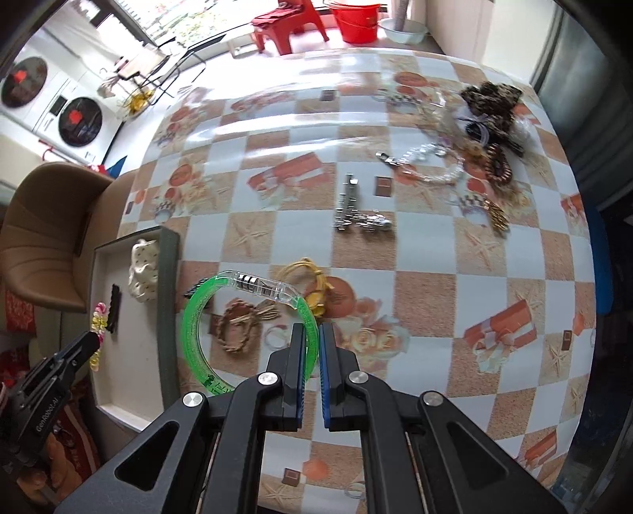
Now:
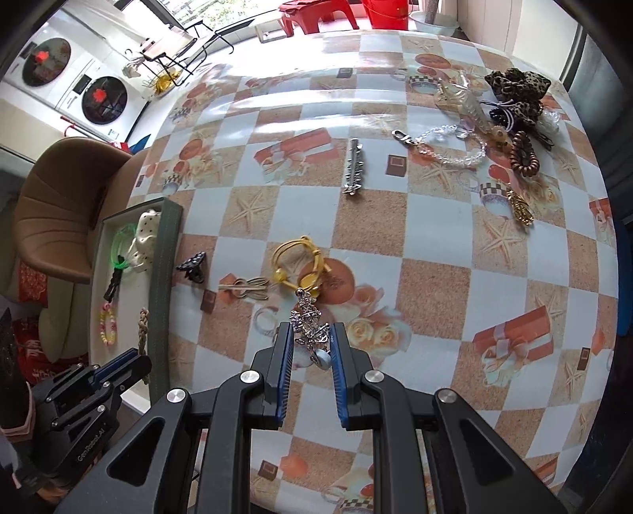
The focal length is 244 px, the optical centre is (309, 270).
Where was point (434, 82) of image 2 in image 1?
[413, 101]
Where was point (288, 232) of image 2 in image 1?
[289, 255]
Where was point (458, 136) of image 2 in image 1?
[437, 154]
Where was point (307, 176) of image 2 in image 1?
[301, 201]
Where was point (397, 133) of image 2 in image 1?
[381, 155]
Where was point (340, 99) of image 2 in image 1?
[325, 123]
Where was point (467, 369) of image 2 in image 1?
[461, 362]
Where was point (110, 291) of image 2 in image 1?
[111, 320]
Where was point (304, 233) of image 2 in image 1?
[304, 255]
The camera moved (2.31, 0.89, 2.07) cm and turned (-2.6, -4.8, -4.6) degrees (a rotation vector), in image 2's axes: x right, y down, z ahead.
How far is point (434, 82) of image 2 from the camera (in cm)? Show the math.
Match in image 1: (413, 101)
Lens distortion: too large to triangulate
Estimated depth ≈ 21.6 cm
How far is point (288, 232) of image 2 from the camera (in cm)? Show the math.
Match in image 1: (289, 255)
Lens distortion: small
With the camera's turn undone = (289, 255) rotated by (2.6, 4.8, 4.6) degrees = (311, 243)
Disparity in x = 311 - 288 = 23 px
Pixels from centre = 311 - 309 = 2 px
Depth = (focal length * move right - pixels from centre * move ahead) / disparity = (244 * 2.31 - 2 * 2.07) / 23 = (563.64 - 4.14) / 23 = 559.5 / 23 = 24.3 cm
